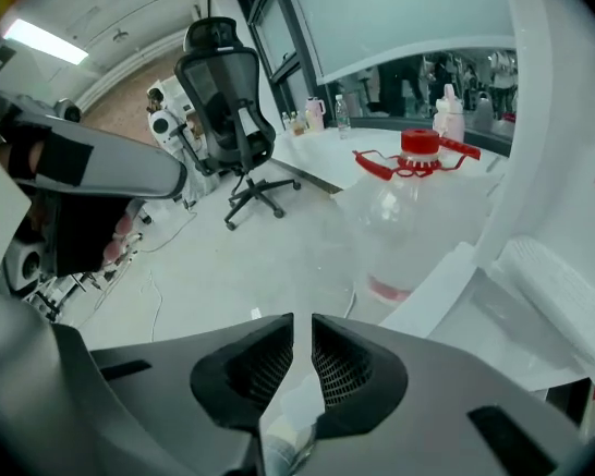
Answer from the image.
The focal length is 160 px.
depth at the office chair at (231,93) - 67cm
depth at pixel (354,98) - 95cm
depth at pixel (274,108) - 175cm
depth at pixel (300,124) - 128cm
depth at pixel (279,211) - 107cm
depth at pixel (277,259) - 82cm
